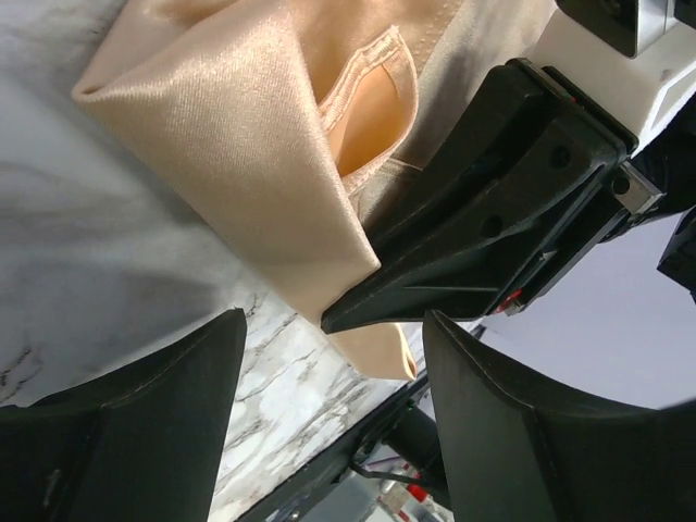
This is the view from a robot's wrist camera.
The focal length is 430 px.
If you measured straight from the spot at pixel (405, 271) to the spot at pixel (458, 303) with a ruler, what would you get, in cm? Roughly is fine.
5 cm

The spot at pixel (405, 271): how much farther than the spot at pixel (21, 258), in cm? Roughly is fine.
8 cm

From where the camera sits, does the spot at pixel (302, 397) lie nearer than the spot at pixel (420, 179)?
nope

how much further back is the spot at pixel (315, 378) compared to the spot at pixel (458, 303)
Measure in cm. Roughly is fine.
7 cm

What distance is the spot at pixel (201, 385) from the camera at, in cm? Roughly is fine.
11 cm

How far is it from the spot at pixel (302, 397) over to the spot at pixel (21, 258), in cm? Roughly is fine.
20 cm

